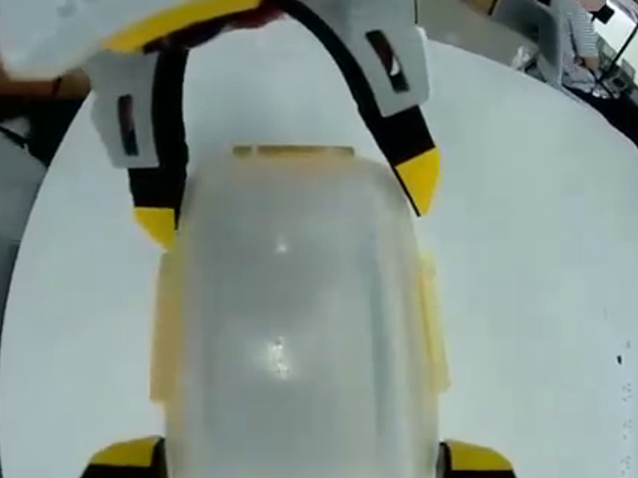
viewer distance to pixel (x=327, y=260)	16.3 cm.
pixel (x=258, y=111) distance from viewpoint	27.6 cm.
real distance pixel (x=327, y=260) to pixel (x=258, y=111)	18.3 cm.
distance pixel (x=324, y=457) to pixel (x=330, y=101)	29.4 cm.
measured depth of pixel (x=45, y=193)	21.7 cm.
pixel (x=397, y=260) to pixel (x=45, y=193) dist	31.0 cm.
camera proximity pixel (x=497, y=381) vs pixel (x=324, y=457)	Pixel (x=324, y=457).
